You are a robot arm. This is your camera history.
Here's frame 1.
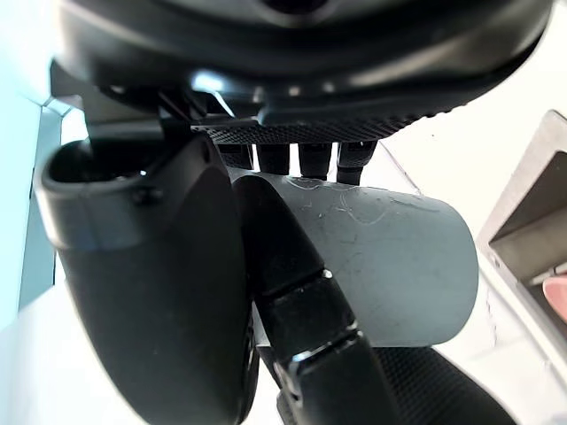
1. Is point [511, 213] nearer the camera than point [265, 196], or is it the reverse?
Point [265, 196].
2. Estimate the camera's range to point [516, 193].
0.281 meters.
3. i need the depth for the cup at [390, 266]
0.096 meters.
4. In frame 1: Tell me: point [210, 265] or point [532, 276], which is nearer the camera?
Point [210, 265].
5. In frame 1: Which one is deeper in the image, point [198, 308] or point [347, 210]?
Point [347, 210].
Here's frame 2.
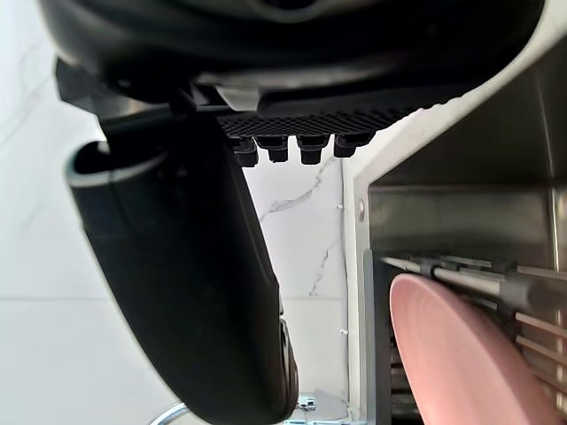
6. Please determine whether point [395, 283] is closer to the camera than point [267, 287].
No.
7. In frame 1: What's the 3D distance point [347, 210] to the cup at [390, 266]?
0.025 meters.
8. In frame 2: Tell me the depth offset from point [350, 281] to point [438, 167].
-0.202 meters.
